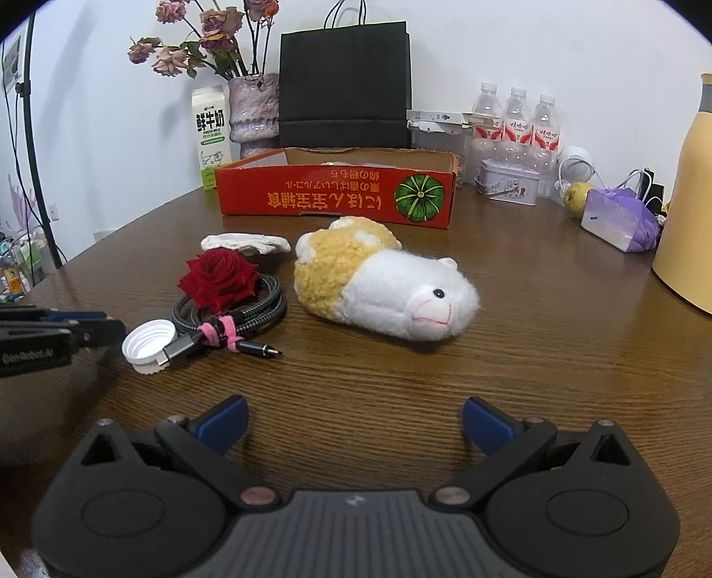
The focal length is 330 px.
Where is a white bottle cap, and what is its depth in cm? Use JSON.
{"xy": [147, 345], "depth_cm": 18.4}
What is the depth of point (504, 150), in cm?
54.1
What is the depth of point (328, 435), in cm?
15.4
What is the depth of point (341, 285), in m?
0.195
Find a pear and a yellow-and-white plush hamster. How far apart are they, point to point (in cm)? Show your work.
Pear: pixel (576, 198), depth ≈ 44.2 cm
Yellow-and-white plush hamster: pixel (383, 280), depth ≈ 18.7 cm
Difference across the image ≈ 40.2 cm
Depth difference = 44.2 - 18.7 = 25.5 cm
Distance = sqrt(difference across the image^2 + depth difference^2) = sqrt(40.2^2 + 25.5^2) = 47.6 cm
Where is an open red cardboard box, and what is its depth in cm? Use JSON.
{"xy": [336, 194], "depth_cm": 38.7}
